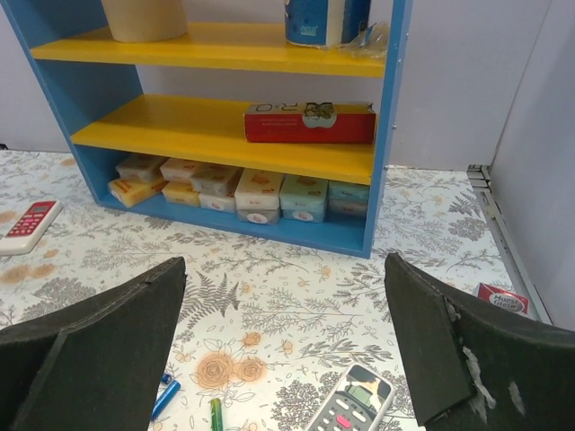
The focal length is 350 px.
Depth order question: does pixel [248, 373] come after pixel [407, 317] going away from the camera? Reply YES or NO.
Answer:
YES
What's the 3D distance pixel [407, 317] to pixel [248, 373]? (in millimetres) Roughly is fine. Reply in plain English.
Answer:
Close to 324 mm.
Pixel [48, 327] closer than 40 mm to the lens? Reply YES or NO.
Answer:
NO
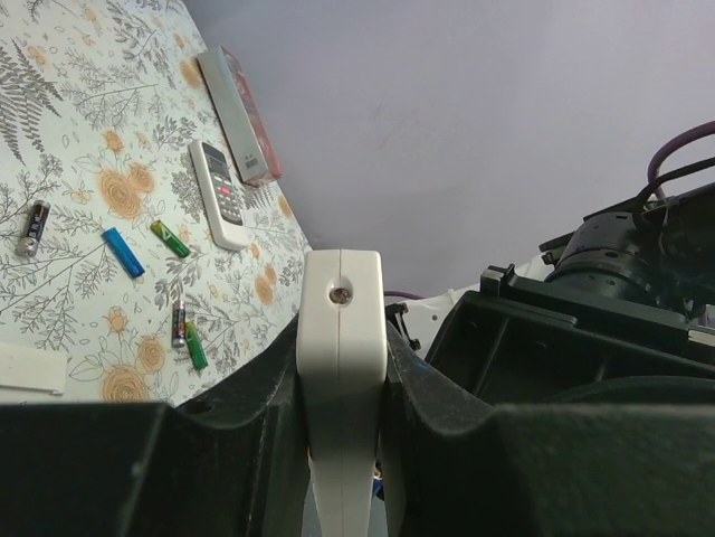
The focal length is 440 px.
Depth order question: does pixel [199, 150] come after pixel [577, 392] going away from the camera? Reply YES or NO.
Answer:
YES
What's the 3D distance pixel [379, 145] to pixel [167, 184]? (in millimetres) Roughly is fine. Reply in plain English.
Answer:
Close to 394 mm.
Pixel [468, 36] closer than 510 mm to the lens? Reply YES or NO.
Answer:
NO
